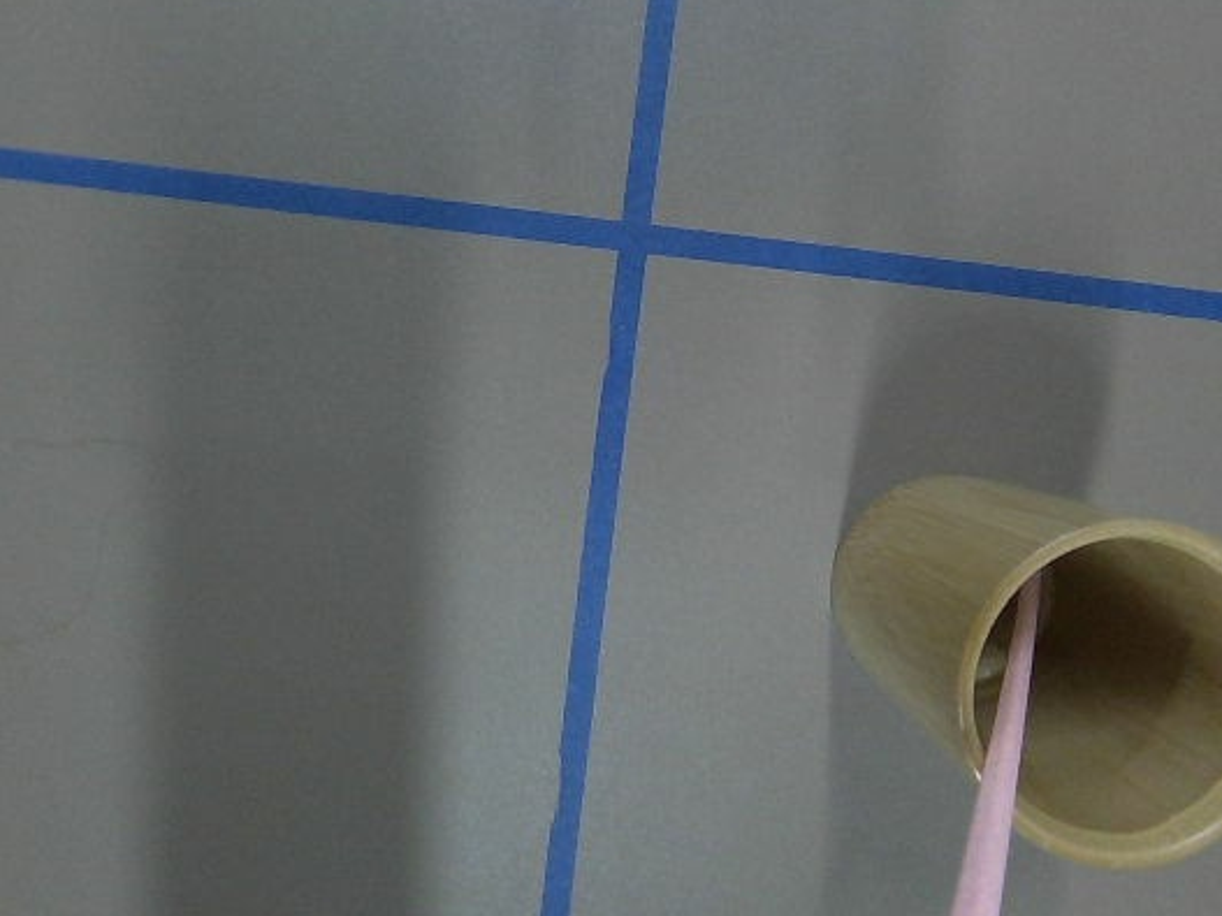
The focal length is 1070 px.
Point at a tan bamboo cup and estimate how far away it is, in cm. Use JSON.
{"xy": [1095, 671], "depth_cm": 32.6}
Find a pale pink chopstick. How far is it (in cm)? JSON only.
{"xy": [995, 784], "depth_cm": 23.5}
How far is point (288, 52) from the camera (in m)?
0.358
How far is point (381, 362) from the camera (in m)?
0.364
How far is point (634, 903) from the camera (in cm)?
37.5
